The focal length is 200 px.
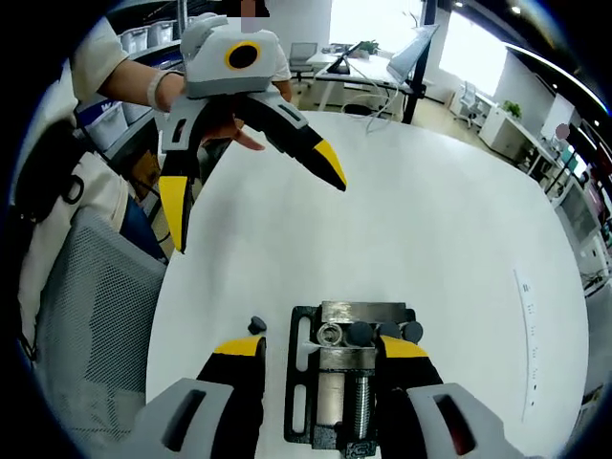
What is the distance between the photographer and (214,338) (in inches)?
7.30

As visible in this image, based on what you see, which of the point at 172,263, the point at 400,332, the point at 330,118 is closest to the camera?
the point at 400,332

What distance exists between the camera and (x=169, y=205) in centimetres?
10.0

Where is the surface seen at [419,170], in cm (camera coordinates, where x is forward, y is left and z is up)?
(35.2, -21.1, 14.4)

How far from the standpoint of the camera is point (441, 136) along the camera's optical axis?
1.535 ft

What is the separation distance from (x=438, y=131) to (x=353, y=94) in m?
1.363

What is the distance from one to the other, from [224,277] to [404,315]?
203 millimetres

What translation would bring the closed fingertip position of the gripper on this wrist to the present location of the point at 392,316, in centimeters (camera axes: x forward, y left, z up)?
(3.9, -6.6, -0.5)

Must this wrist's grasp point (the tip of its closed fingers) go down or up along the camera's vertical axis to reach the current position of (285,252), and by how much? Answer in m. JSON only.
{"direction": "up", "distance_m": 0.048}

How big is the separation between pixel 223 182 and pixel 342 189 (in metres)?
0.231

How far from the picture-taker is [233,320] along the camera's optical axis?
0.198 metres

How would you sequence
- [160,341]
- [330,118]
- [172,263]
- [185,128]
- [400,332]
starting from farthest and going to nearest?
1. [330,118]
2. [172,263]
3. [160,341]
4. [400,332]
5. [185,128]

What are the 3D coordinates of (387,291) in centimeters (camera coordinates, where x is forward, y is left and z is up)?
(22.2, -8.6, -5.8)

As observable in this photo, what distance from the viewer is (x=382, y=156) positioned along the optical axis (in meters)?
0.367

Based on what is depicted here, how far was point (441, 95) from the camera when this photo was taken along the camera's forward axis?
10.125 ft

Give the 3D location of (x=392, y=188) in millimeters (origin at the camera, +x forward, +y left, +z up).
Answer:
(315, -131, 89)

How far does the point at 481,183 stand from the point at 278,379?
56.3 centimetres

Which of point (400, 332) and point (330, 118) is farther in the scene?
point (330, 118)

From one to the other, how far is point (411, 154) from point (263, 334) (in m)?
0.441

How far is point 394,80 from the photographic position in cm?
42.4

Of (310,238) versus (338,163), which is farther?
(310,238)

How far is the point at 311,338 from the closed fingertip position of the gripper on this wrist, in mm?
72

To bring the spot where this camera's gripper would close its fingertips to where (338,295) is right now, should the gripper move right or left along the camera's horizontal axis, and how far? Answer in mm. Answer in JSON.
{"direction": "right", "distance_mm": 23}

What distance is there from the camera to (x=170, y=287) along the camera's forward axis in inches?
8.34

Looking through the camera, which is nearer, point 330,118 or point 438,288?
point 438,288

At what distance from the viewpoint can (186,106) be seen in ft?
0.362

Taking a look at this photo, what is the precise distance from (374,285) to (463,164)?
1.418 ft
